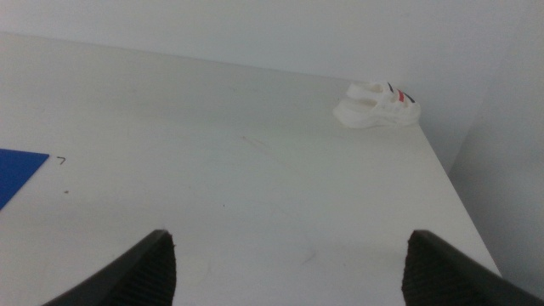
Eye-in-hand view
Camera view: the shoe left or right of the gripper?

Right.

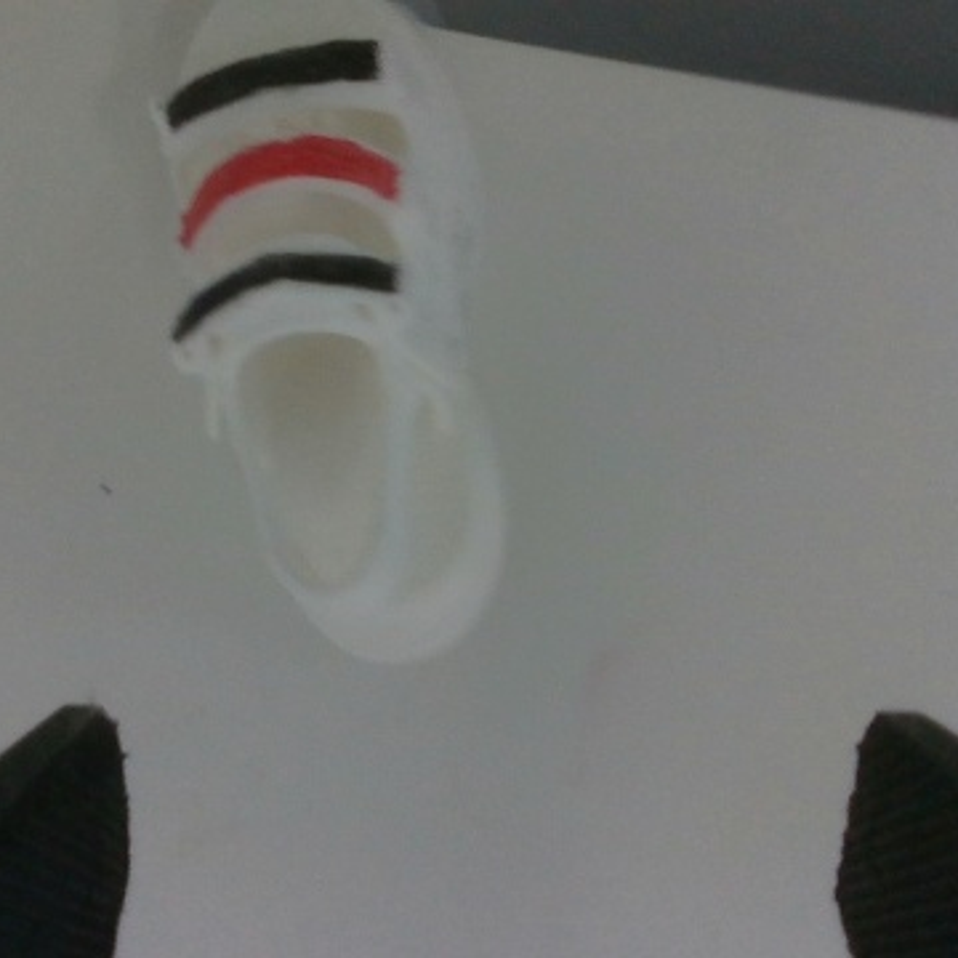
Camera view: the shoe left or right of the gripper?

Left.

